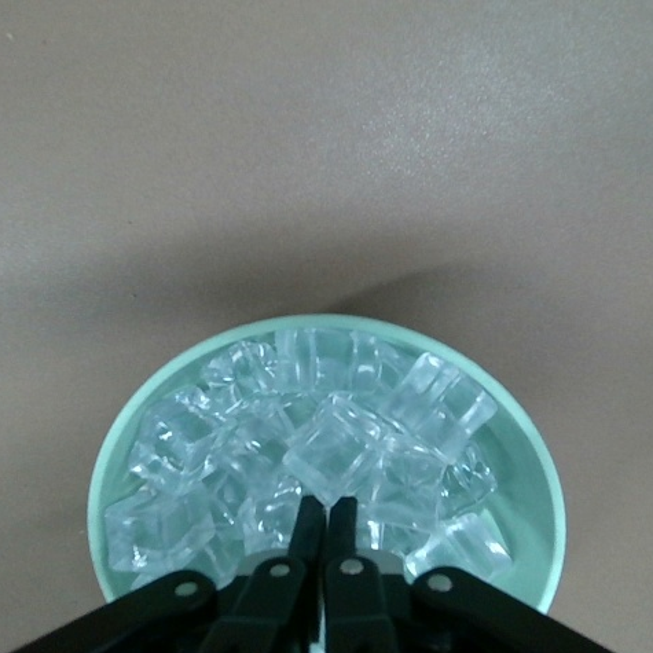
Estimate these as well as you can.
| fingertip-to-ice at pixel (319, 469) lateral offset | left: 0.3 centimetres |
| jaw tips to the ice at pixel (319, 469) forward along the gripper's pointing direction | 0.5 centimetres |
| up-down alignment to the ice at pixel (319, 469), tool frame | up: 1.6 centimetres |
